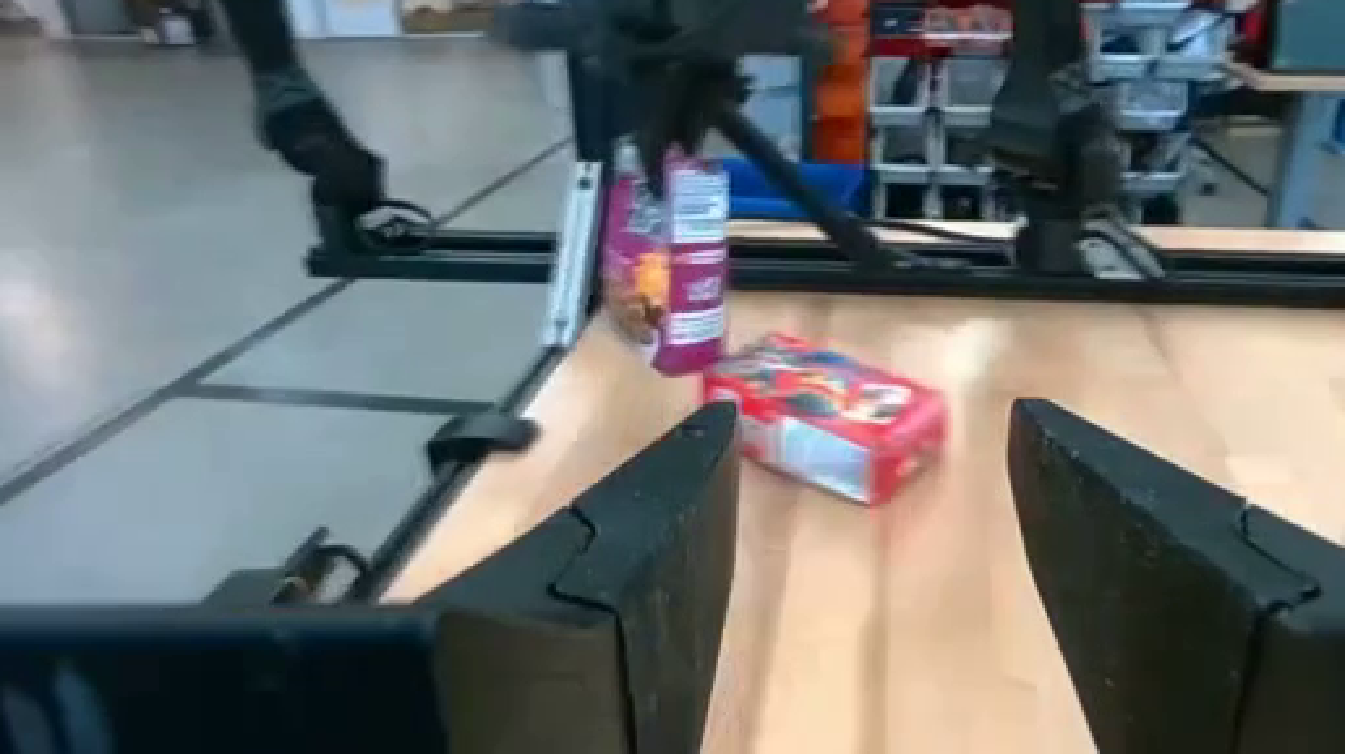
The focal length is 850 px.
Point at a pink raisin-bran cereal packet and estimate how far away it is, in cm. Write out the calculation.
Position in the image: (667, 236)
Edge pixels: (661, 371), (668, 157)
Span in pixels = √((668 − 661)² + (371 − 157)²) = 214 px
True span ≈ 11.6 cm
Depth = focal length × true span ÷ span in pixels = 850 × 11.6 ÷ 214 = 46.1 cm
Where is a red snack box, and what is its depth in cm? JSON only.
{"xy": [842, 423], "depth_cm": 44.7}
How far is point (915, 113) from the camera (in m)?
2.397
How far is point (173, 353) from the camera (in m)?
2.365
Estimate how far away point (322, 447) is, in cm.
197.0
